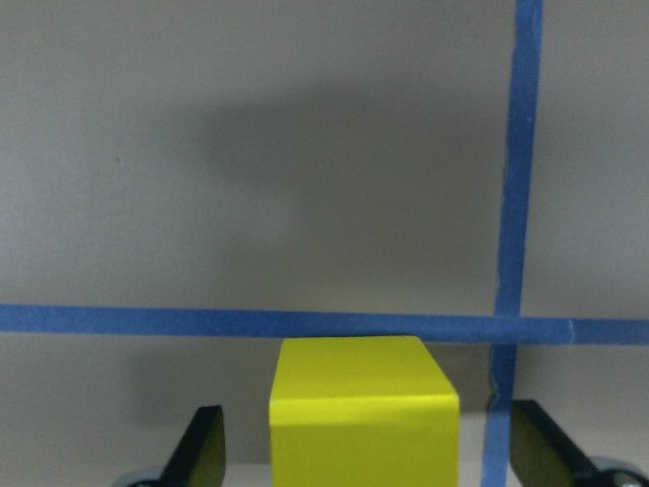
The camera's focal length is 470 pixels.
Based on the hand-eye camera, up or down to aim at the yellow block near [364, 407]? Tell me briefly. Up, as the camera sees it.
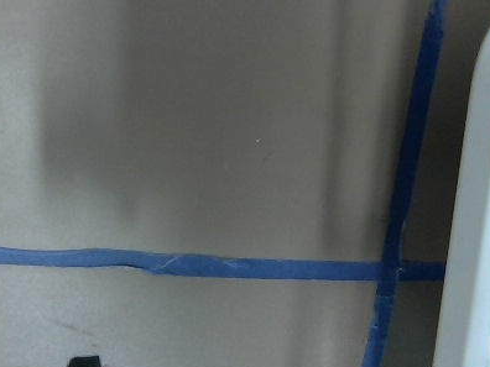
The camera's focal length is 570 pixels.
Based on the hand-eye camera, up or down to aim at the handle near [485, 234]? Tell me briefly. Up, as the camera sees it.
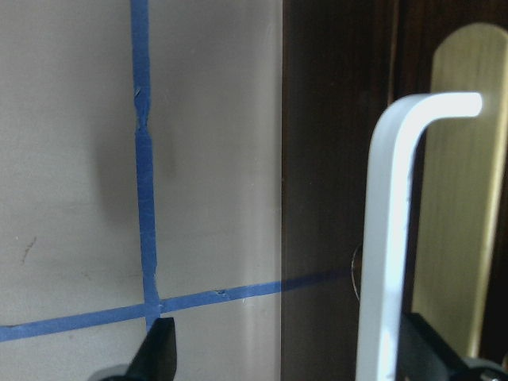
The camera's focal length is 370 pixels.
Based on the hand-eye camera, up or down to aim at the brass plate near [460, 199]? Tell me briefly. Up, as the camera sees it.
